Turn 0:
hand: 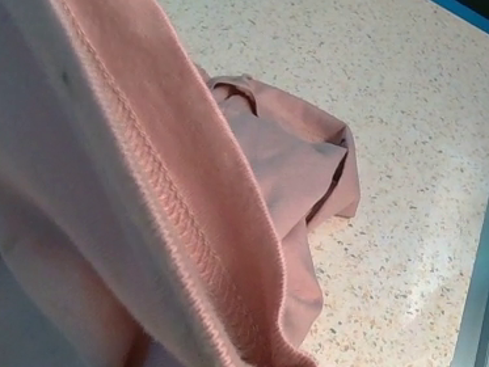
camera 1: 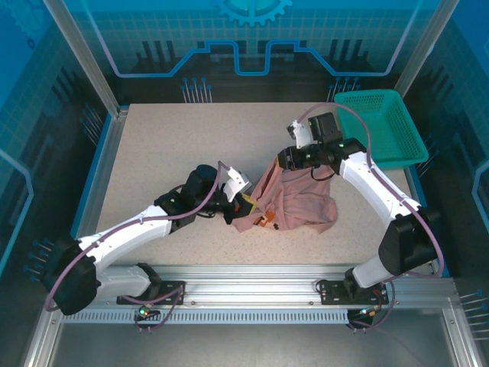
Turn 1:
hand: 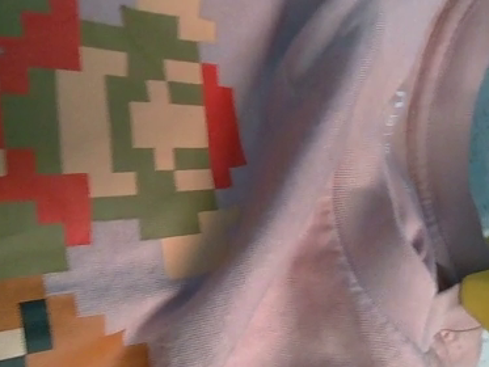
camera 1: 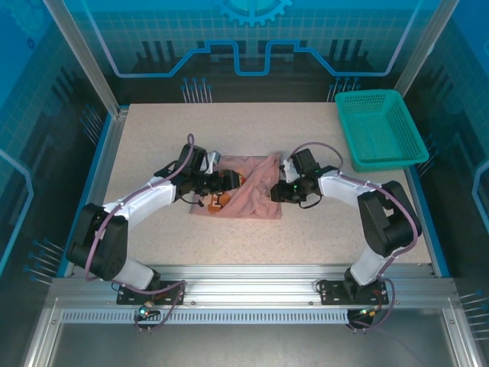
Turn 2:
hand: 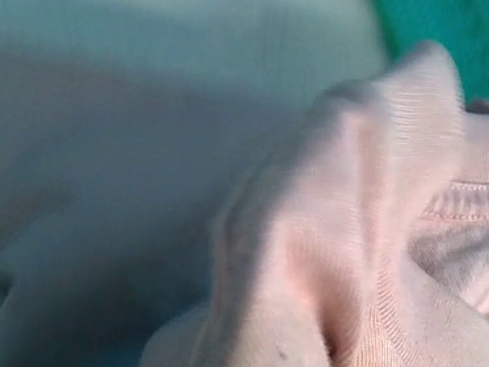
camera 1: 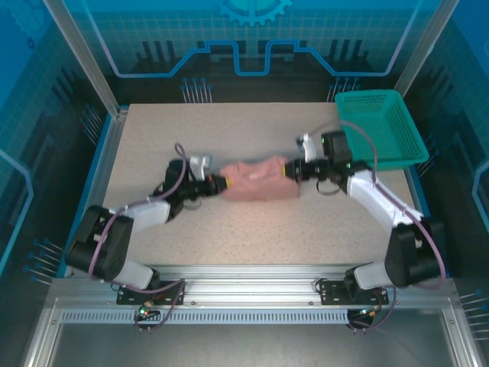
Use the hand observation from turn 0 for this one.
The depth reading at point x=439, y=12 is 568 mm.
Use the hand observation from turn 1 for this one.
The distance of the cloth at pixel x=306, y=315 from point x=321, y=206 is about 41 mm.
